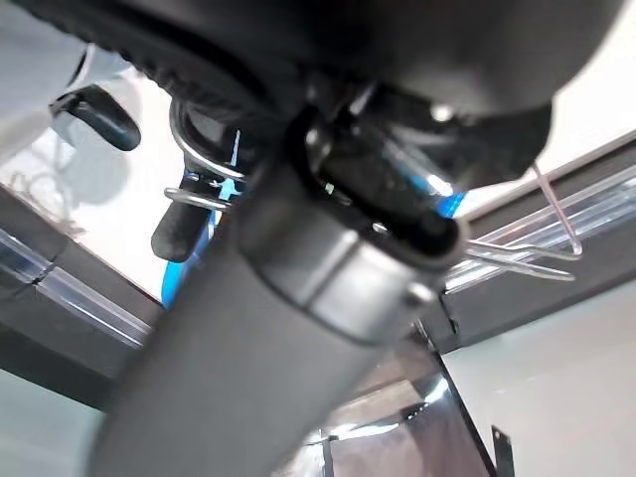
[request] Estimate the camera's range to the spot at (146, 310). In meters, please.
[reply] 0.683
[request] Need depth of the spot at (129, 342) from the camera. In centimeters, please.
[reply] 63.3
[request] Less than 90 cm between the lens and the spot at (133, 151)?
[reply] Yes
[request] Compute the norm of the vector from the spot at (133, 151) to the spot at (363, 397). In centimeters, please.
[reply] 84.2
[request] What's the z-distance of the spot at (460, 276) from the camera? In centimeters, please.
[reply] 61.7
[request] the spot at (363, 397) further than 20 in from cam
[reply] Yes
